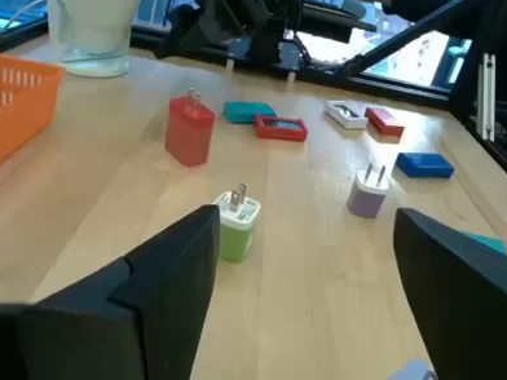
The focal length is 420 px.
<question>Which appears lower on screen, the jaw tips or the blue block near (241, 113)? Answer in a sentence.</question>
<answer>The jaw tips are lower in the photo.</answer>
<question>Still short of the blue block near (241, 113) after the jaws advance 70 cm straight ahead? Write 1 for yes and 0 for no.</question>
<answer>0</answer>
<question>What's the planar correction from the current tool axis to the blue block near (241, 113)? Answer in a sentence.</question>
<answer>The alignment correction needed for the blue block near (241, 113) in the tool frame is 0.044 m to the left and 0.080 m down.</answer>
